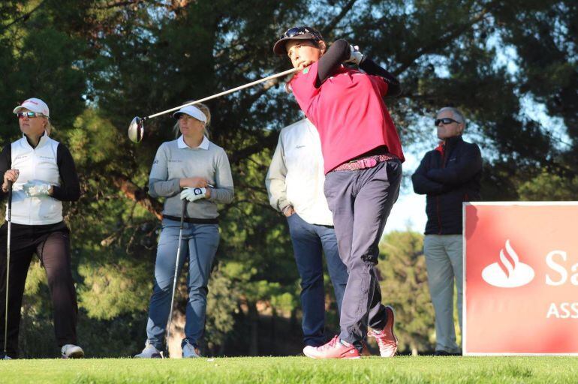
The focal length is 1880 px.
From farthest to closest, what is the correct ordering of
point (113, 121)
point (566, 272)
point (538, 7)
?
point (538, 7) > point (113, 121) > point (566, 272)

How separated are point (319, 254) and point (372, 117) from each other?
10.4 ft

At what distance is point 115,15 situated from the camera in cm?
2516

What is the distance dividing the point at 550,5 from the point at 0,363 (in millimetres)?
19538

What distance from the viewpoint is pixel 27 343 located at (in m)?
38.2

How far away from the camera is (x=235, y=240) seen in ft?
129

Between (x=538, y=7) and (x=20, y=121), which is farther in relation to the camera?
(x=538, y=7)

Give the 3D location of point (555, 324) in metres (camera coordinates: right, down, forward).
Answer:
(1.76, 0.88, 12.42)

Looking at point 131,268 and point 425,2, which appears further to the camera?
point 131,268

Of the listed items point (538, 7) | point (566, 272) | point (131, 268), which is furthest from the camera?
point (131, 268)

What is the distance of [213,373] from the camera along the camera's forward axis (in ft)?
26.4

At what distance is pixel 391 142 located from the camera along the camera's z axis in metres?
10.3

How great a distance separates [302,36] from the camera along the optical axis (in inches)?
417

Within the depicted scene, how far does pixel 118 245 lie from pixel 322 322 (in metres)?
19.8

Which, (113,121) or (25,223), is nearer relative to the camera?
(25,223)

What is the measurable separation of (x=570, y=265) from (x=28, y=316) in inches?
1075

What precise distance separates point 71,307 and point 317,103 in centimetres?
308

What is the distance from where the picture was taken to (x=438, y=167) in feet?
50.6

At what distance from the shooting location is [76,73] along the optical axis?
64.1ft

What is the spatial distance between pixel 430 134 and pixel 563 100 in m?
3.65

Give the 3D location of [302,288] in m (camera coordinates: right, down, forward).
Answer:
(0.09, 0.68, 13.23)

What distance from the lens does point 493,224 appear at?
1259 cm

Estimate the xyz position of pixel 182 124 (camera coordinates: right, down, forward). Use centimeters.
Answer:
(-79, -50, 1391)
